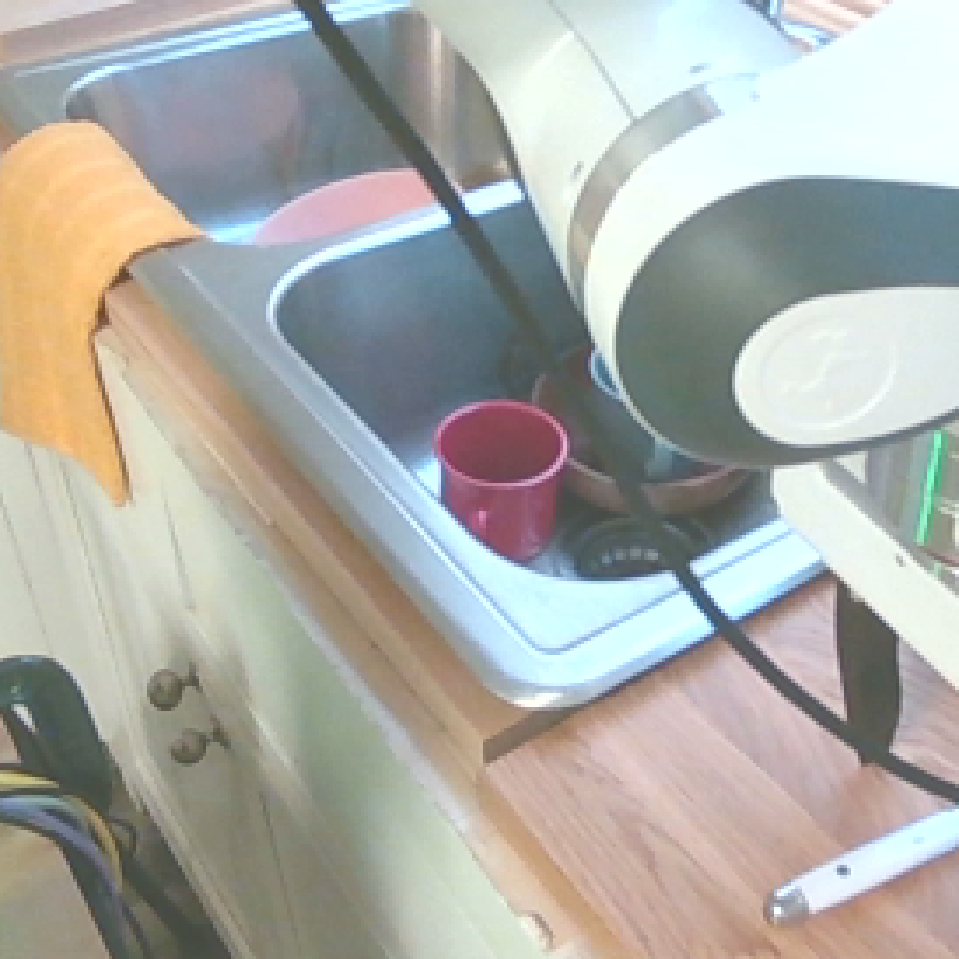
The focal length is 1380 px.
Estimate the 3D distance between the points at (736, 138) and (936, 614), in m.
0.211
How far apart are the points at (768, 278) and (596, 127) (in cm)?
8.2
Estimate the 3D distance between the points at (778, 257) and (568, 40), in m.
0.122
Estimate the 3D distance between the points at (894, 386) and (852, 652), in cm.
23.2
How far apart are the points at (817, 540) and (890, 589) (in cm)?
4.3
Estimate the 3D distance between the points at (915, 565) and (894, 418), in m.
0.144
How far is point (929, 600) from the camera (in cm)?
47.0
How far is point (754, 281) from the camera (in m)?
0.317
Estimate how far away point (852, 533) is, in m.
0.501
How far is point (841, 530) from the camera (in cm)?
50.7
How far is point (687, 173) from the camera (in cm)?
33.0
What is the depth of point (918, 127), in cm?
32.6
